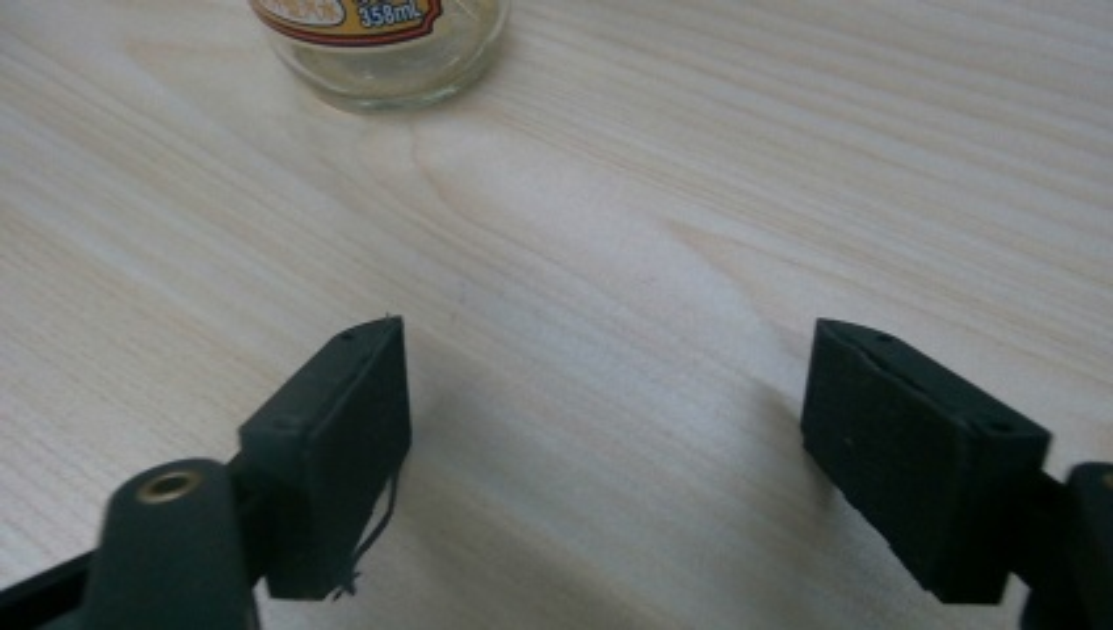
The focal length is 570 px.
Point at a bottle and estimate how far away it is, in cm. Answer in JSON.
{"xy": [384, 53], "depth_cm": 12.3}
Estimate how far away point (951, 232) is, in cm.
12.5
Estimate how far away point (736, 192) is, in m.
0.131
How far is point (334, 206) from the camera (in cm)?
13.0
